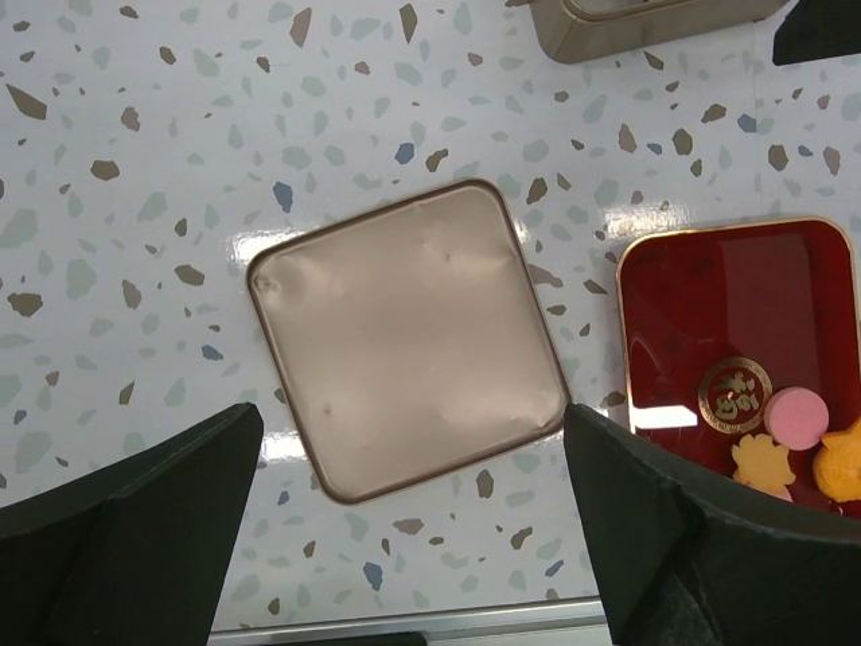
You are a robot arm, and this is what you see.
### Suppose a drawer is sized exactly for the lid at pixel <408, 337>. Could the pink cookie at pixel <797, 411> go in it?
Yes

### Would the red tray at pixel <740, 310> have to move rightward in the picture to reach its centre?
No

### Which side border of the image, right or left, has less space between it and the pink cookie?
Right

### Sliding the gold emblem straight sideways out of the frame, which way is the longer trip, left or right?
Left

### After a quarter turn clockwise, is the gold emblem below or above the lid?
Below

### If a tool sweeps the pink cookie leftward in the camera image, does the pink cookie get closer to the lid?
Yes

